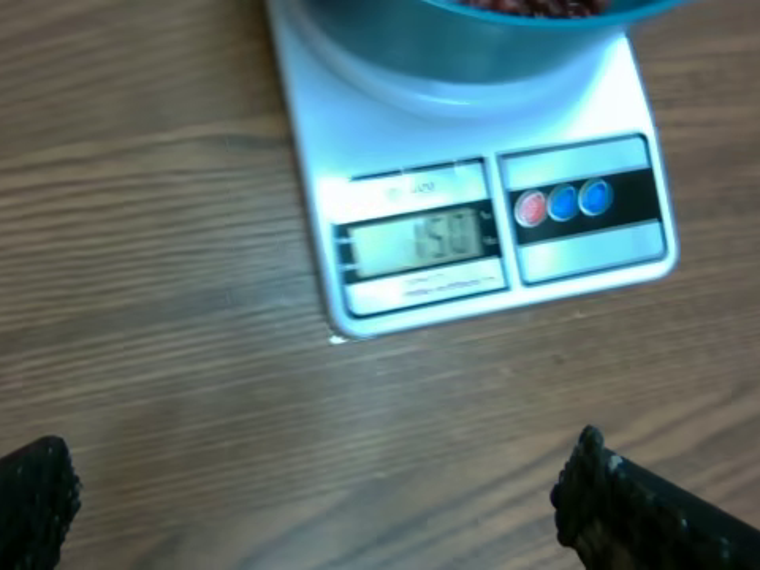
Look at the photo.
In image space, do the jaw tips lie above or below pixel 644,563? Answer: above
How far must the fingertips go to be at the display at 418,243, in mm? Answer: 129 mm
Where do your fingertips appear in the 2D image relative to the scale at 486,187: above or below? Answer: below
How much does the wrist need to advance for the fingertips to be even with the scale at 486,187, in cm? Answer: 13.7 cm
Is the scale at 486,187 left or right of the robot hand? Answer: right
